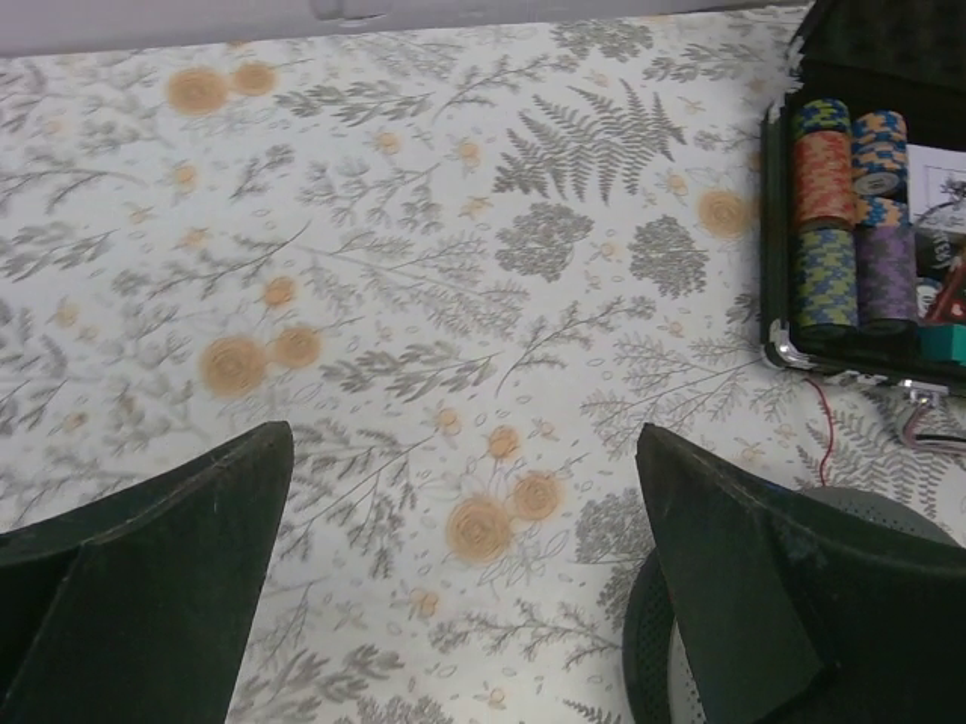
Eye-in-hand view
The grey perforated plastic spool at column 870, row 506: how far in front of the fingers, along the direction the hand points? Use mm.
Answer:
67 mm
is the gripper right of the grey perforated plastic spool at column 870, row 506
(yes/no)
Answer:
no
